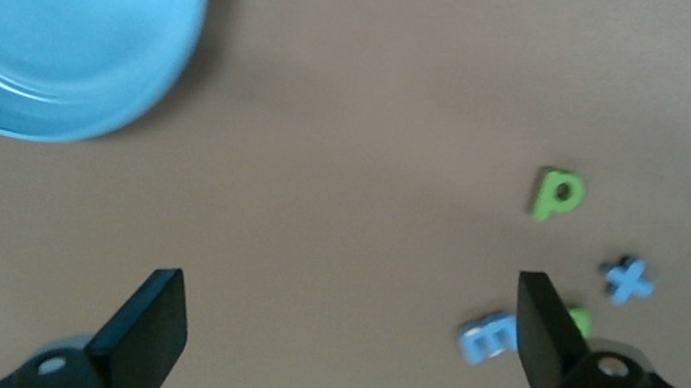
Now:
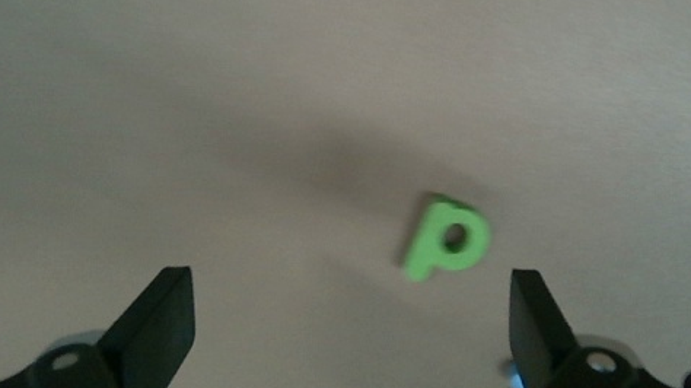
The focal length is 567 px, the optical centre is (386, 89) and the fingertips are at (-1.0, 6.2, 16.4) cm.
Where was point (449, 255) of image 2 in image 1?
[560, 203]
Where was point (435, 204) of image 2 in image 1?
[548, 173]
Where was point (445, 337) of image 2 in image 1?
[563, 253]
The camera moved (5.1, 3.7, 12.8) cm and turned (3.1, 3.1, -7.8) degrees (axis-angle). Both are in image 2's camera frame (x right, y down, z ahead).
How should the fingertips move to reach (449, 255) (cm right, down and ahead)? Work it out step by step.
In image 1: (560, 203)
Lens distortion: small
Corrected for the turn = (560, 203) rotated by (-3.1, -3.1, 7.8) degrees = (510, 254)
Shift in x = 510 - 449 = 61 px
Pixels from centre = 510 - 386 = 124 px
Depth = (focal length * move right - pixels from centre * move ahead) / shift = (567 * 5.1 - 124 * 12.8) / 61 = (2891.7 - 1587.2) / 61 = 1304.5 / 61 = 21.4 cm
Right of the camera = (x - centre x) * depth / focal length = (449 - 386) * 21.4 / 567 = 2.4 cm
Down from the camera = (y - centre y) * depth / focal length = (255 - 89) * 21.4 / 567 = 6.3 cm
From the fingertips = (right, down, depth) - fingertips = (2.4, 6.3, 21.4) - (-1.0, 6.2, 16.4) = (3.4, 0.1, 5.0) cm
Would closing now pinch that exact spot? no
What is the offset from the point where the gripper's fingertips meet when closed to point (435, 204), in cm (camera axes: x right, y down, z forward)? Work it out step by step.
In image 1: (548, 173)
Lens distortion: small
Corrected for the turn = (548, 173) rotated by (-3.1, -3.1, 7.8) degrees = (502, 222)
Shift in x = 502 - 435 = 67 px
Pixels from centre = 502 - 386 = 116 px
Depth = (focal length * move right - pixels from centre * move ahead) / shift = (567 * 5.1 - 116 * 12.8) / 67 = (2891.7 - 1484.8) / 67 = 1406.9 / 67 = 21.0 cm
Right of the camera = (x - centre x) * depth / focal length = (435 - 386) * 21.0 / 567 = 1.8 cm
Down from the camera = (y - centre y) * depth / focal length = (204 - 89) * 21.0 / 567 = 4.3 cm
From the fingertips = (right, down, depth) - fingertips = (1.8, 4.3, 21.0) - (-1.0, 6.2, 16.4) = (2.8, -1.9, 4.6) cm
Would closing now pinch that exact spot? no
